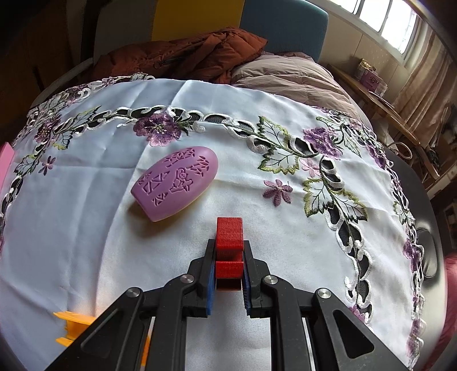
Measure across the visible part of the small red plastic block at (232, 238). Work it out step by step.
Physical size ≈ 1.6 cm
Opposite edges: (216, 238), (243, 239)
Size in the image = √((243 - 216)² + (239 - 238)²) = 27 px
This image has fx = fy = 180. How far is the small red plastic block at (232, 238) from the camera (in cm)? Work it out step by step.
Depth = focal length × physical size / size in the image = 180 × 1.6 / 27 = 10.7 cm
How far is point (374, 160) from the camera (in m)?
0.225
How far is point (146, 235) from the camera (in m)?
0.117
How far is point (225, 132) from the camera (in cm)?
18.2
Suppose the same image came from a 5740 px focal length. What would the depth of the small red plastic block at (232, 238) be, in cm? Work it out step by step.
Depth = focal length × physical size / size in the image = 5740 × 1.6 / 27 = 340.1 cm
